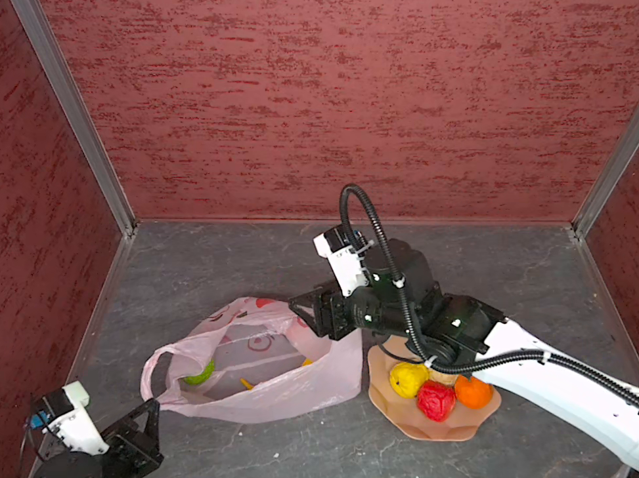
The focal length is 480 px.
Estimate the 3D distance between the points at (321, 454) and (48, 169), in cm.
76.5
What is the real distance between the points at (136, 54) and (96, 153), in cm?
26.6
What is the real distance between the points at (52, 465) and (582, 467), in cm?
84.4
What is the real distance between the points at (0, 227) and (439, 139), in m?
0.88
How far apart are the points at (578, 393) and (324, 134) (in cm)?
77.2
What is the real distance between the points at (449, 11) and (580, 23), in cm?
24.9
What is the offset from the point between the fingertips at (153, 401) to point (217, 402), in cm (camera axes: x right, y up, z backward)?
6.7, -2.3, -7.5
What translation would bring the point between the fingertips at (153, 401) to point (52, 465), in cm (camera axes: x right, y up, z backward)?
-1.8, -0.4, 19.9
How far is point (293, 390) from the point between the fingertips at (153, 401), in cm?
21.9
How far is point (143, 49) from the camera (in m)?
0.92
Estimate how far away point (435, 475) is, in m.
0.84
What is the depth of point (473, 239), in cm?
122.0
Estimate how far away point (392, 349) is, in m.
0.97
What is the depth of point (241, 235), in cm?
121.6
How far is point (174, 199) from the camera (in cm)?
122.1
